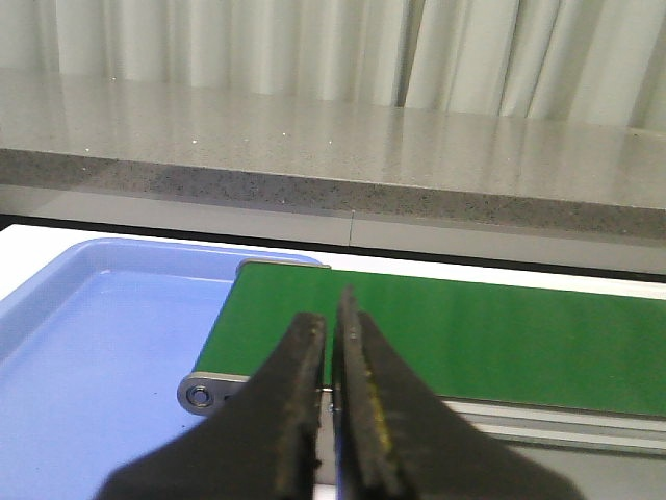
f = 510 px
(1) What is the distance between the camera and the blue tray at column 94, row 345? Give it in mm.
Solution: 421 mm
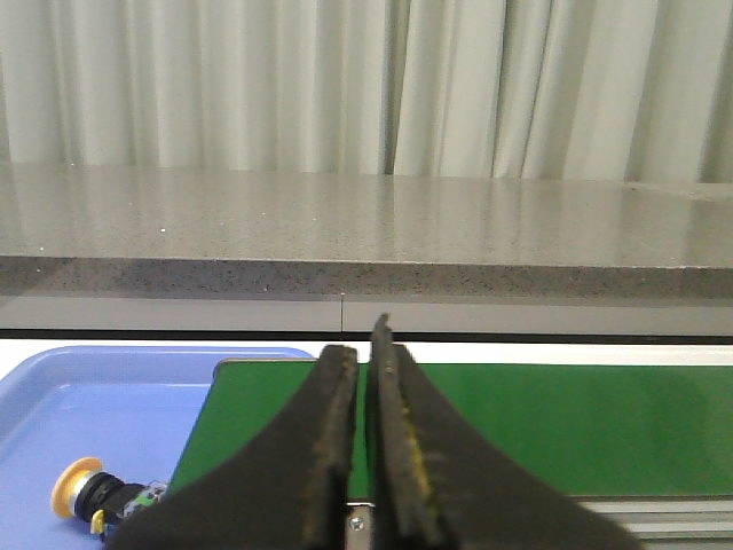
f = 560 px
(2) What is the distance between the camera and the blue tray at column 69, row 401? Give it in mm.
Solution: 497 mm
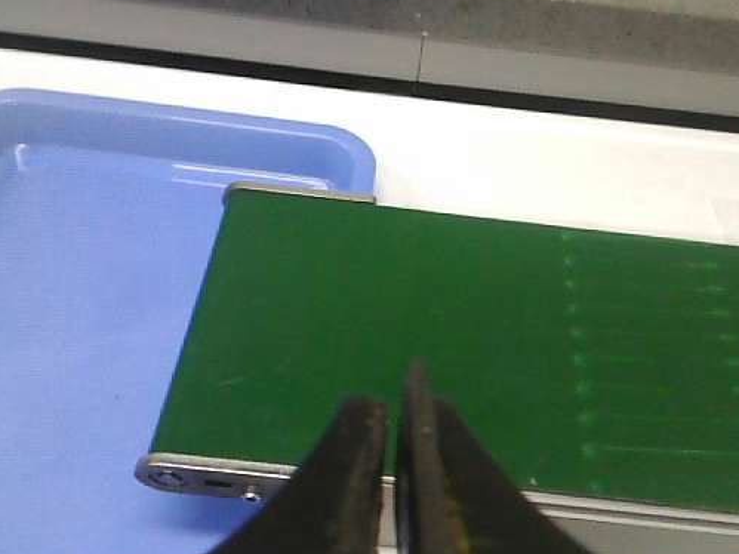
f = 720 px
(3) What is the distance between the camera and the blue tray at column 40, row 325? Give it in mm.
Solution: 400 mm
